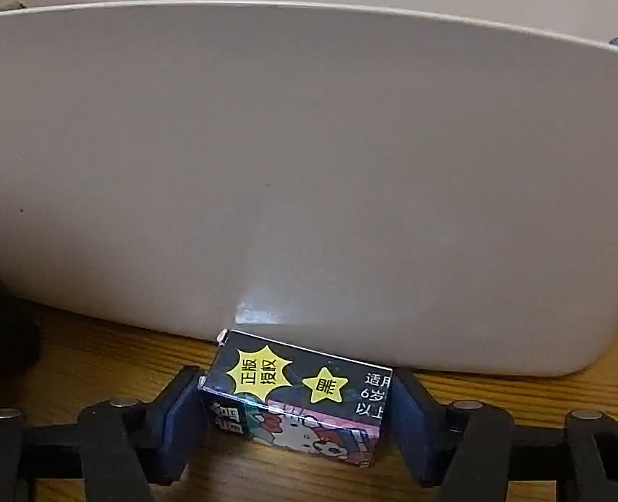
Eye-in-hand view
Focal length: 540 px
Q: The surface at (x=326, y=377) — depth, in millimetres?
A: 132 mm
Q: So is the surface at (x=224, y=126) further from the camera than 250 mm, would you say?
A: no
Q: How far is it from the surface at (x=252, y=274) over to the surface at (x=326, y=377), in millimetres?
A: 33 mm
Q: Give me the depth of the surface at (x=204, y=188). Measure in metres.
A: 0.123 m
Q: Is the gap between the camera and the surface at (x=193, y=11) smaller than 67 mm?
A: no
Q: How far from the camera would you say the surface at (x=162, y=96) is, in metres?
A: 0.106 m
